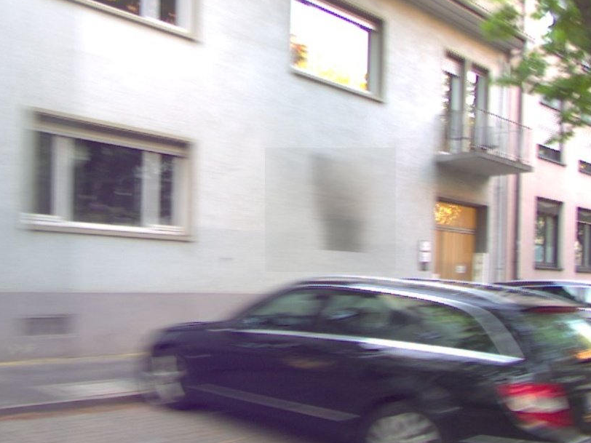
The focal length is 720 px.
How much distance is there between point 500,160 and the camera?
18.4 m

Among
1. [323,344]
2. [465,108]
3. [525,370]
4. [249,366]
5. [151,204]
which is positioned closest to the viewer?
[525,370]

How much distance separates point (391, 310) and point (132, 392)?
9.94 feet

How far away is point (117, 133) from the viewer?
34.4ft

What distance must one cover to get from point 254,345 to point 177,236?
500 cm

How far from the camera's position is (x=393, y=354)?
5585 mm

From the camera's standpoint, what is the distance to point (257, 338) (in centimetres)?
640

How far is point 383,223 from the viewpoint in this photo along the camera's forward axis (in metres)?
15.9

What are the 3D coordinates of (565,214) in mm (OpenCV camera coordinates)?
(7743, -111, 23856)

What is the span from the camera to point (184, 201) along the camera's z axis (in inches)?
453

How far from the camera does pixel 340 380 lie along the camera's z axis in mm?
5867

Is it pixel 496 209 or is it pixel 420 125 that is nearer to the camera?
pixel 420 125

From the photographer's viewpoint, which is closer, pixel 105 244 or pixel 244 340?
pixel 244 340

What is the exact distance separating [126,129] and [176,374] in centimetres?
468

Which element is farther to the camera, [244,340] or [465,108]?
[465,108]

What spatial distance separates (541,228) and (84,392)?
67.0 ft

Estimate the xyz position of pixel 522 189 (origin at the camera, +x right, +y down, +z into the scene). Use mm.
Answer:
(5759, -747, 20937)

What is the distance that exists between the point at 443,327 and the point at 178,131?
21.9 ft

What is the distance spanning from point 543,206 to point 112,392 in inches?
705

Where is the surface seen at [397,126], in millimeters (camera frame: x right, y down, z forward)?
(2061, -1916, 16444)

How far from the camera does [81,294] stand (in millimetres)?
9579

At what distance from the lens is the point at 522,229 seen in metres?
20.9

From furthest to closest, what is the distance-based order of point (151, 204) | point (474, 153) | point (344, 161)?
point (474, 153), point (344, 161), point (151, 204)
